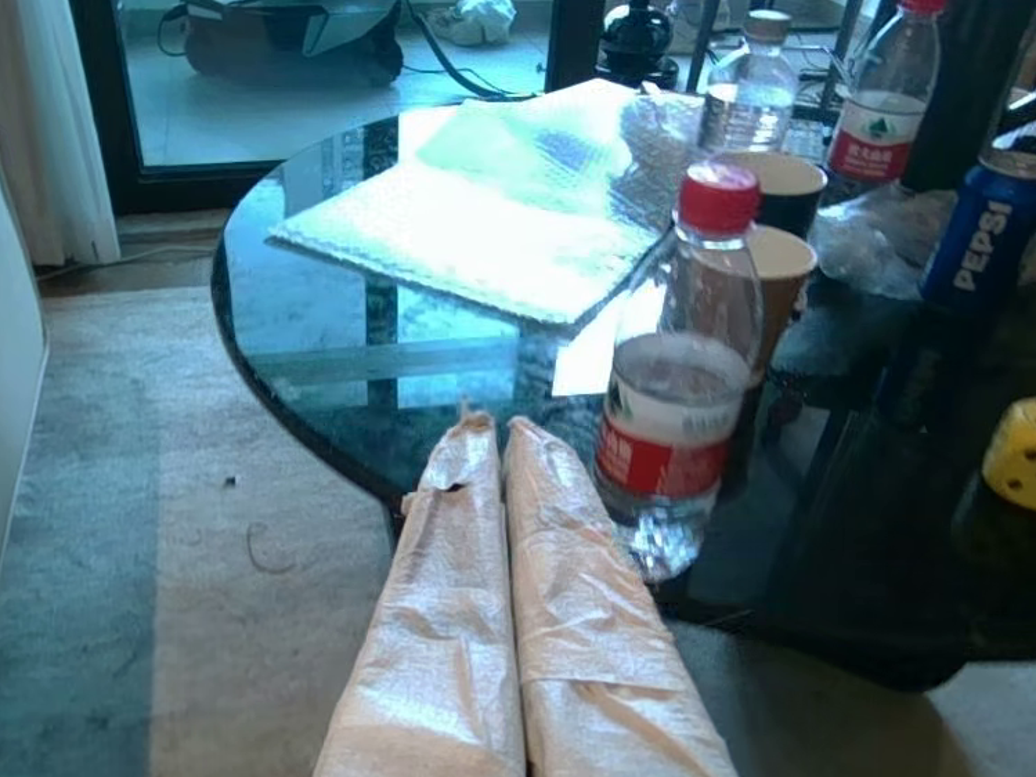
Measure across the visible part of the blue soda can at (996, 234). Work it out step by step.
True size ≈ 5.7 cm
Edge pixels: (952, 215), (1026, 248)
Size in the image = √((1026 - 952)² + (248 - 215)²) = 81 px
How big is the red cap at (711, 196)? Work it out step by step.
True size ≈ 3.3 cm
Edge pixels: (681, 188), (757, 209)
Size in the image = √((757 - 681)² + (209 - 188)²) = 79 px
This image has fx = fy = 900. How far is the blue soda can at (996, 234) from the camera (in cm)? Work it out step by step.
Depth = focal length × true size / size in the image = 900 × 5.7 / 81 = 63.3 cm
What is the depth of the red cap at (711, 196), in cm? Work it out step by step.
Depth = focal length × true size / size in the image = 900 × 3.3 / 79 = 37.6 cm
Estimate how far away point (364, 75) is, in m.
2.567
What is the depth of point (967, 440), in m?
0.594
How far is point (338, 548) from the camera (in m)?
1.133
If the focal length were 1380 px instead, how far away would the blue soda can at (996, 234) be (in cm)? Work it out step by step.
Depth = focal length × true size / size in the image = 1380 × 5.7 / 81 = 97.1 cm
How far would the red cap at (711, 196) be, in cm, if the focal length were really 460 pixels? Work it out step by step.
Depth = focal length × true size / size in the image = 460 × 3.3 / 79 = 19.2 cm
